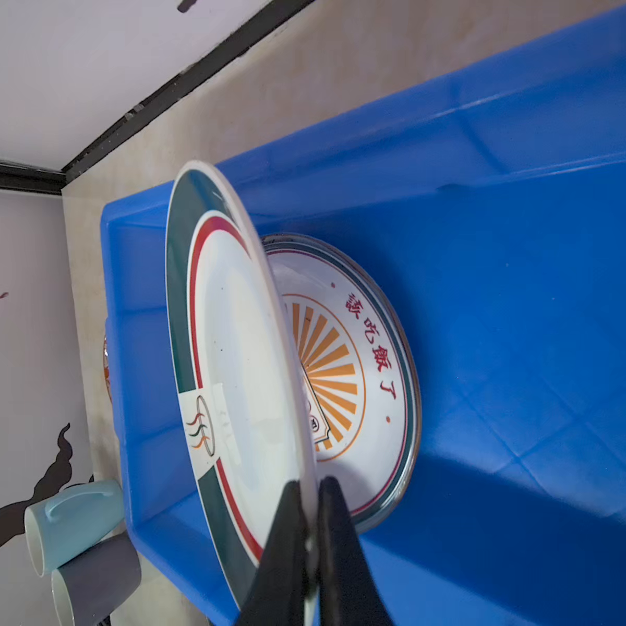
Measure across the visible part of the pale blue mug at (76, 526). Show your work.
Real size ≈ 8.2 cm
Edges: (60, 492), (87, 549)
Size in the image = √((87 - 60)² + (549 - 492)²) = 63 px
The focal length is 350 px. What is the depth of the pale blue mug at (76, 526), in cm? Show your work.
Distance = focal length × real size / size in the image = 350 × 8.2 / 63 = 45.6 cm
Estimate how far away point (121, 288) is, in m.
0.264
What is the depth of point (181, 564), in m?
0.239
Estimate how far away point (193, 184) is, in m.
0.146
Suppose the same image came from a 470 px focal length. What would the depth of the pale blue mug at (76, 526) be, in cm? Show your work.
Distance = focal length × real size / size in the image = 470 × 8.2 / 63 = 61.2 cm
